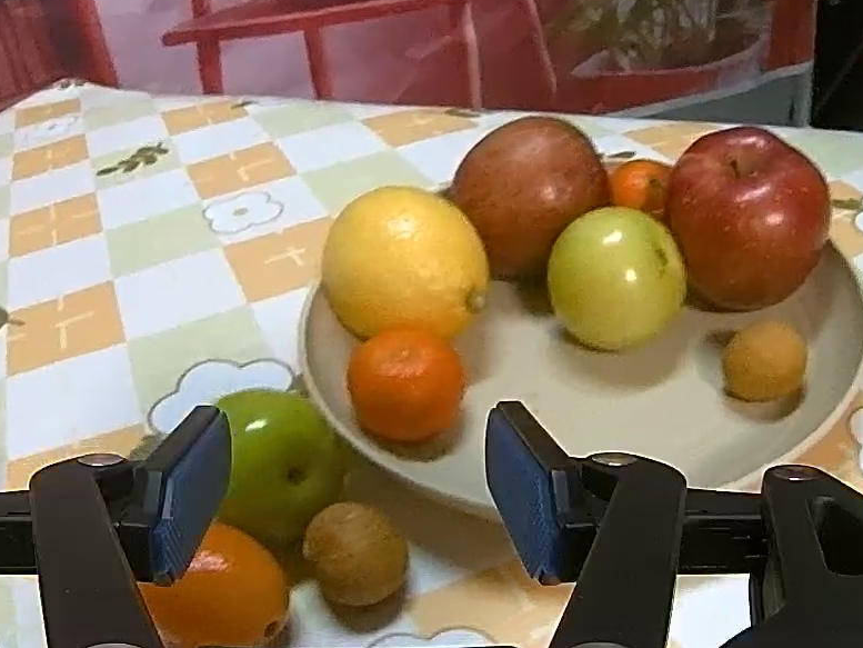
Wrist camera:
Q: Could you tell me whether the small orange @ x=405, y=375 would fit into a gap 0.07m wide?
1. Yes
2. No
A: 1. Yes
Q: Tell me how far into the scene the small orange @ x=405, y=375 sits, measured from the camera.
1. 0.087m
2. 0.246m
3. 0.146m
A: 2. 0.246m
Q: Compute the depth of the green apple @ x=288, y=466 in camera coordinates.
1. 0.386m
2. 0.122m
3. 0.217m
A: 3. 0.217m
